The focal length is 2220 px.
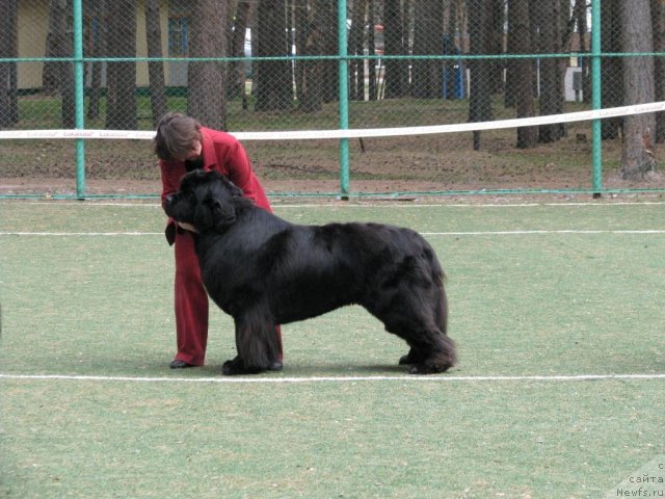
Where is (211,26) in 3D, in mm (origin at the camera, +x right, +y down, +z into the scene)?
(-1957, -3603, 35834)

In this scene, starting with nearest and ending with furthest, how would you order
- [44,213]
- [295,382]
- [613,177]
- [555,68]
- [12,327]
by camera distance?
[295,382] < [12,327] < [44,213] < [613,177] < [555,68]

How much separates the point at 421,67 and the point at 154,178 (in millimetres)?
34677

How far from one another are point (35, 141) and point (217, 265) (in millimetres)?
32737

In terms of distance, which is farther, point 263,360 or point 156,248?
point 156,248

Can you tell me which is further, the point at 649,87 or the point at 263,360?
the point at 649,87

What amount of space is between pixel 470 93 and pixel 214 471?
40.4 m

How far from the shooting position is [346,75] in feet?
93.6

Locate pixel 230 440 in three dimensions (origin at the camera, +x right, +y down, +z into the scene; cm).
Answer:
(-46, 85, 992)

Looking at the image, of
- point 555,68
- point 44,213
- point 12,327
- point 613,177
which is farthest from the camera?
point 555,68

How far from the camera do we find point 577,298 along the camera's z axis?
16.9 m

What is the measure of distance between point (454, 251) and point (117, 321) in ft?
20.9

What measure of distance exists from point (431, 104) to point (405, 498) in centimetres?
4757

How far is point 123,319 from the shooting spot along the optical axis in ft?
51.6

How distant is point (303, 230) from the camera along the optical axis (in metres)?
12.3

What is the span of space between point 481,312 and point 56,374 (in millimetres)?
4432

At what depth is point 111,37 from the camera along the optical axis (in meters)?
48.6

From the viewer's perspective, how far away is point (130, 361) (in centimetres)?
1325

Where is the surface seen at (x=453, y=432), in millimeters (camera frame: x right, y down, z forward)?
(550, 833, 10072)

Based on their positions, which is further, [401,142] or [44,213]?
[401,142]

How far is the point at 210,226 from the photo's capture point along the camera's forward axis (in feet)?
39.5

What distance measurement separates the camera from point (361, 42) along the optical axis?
7301 cm

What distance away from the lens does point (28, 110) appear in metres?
54.2
